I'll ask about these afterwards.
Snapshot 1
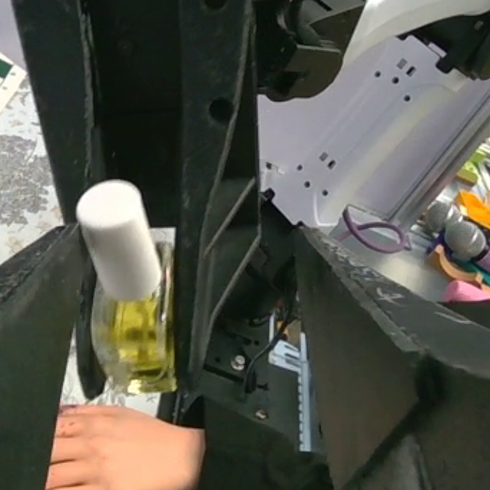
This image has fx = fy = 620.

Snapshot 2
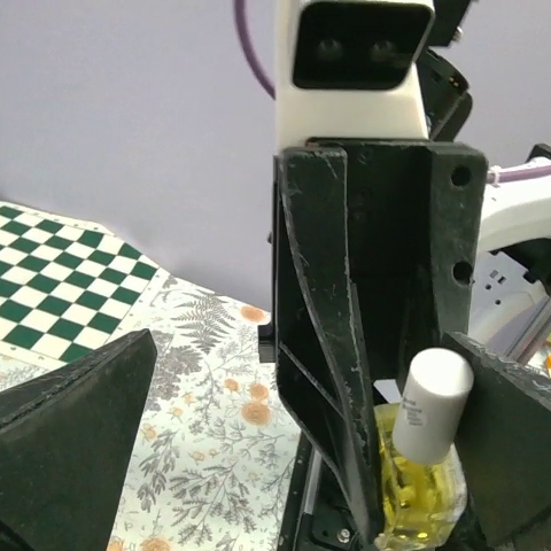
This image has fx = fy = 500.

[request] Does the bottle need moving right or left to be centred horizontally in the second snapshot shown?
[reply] left
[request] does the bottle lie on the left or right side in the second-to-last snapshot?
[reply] left
